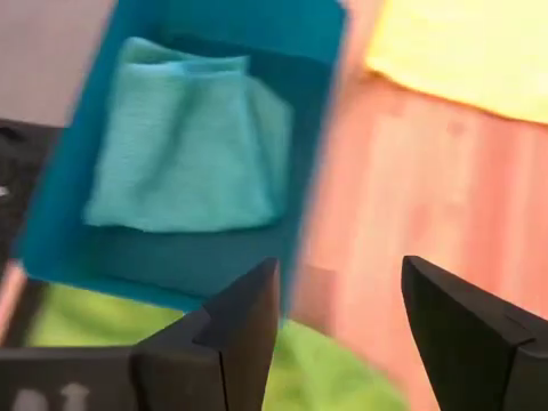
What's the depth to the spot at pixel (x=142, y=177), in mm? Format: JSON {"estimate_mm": 299}
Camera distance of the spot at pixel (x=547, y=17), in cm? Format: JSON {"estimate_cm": 33}
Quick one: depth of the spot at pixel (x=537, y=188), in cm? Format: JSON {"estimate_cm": 30}
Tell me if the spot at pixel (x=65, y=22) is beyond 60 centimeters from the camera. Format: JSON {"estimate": true}
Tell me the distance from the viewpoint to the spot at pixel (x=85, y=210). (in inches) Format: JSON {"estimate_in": 12}
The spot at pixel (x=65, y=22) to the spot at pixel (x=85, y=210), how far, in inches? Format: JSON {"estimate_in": 55}
